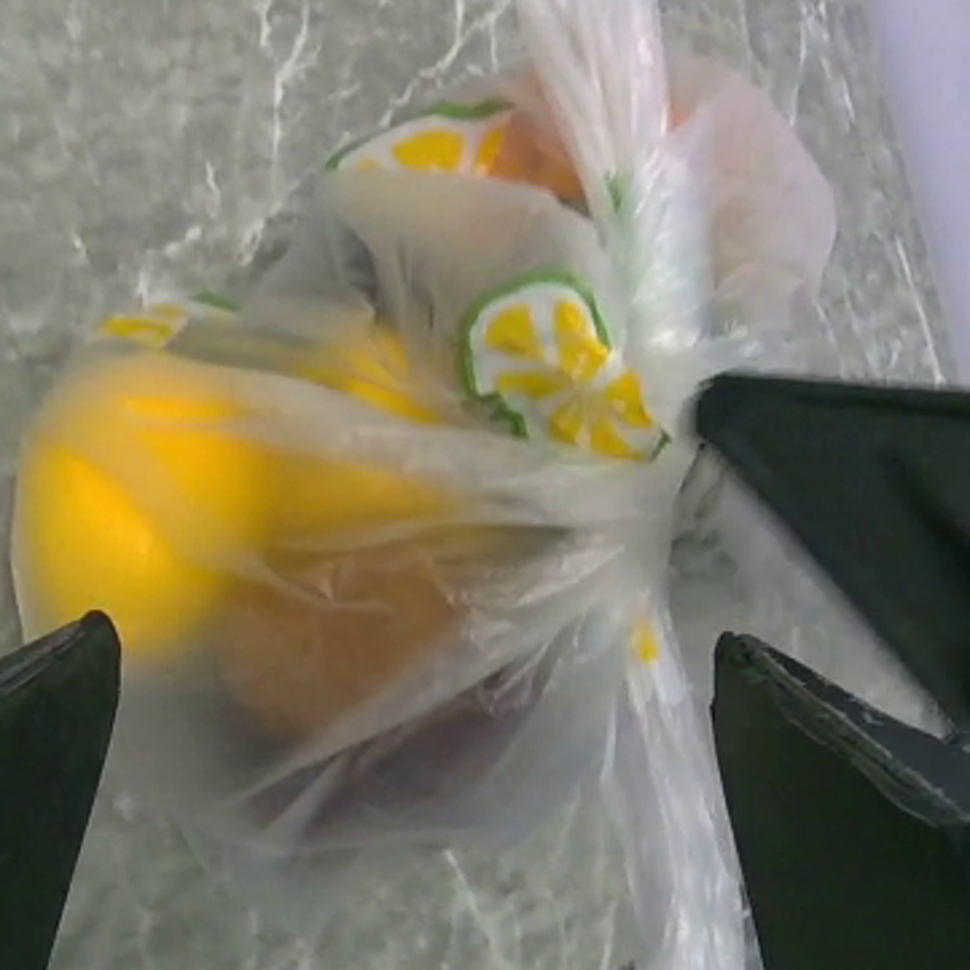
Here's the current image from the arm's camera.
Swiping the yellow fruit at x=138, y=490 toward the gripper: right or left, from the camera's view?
right
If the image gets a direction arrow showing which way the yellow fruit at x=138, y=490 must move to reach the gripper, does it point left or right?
right
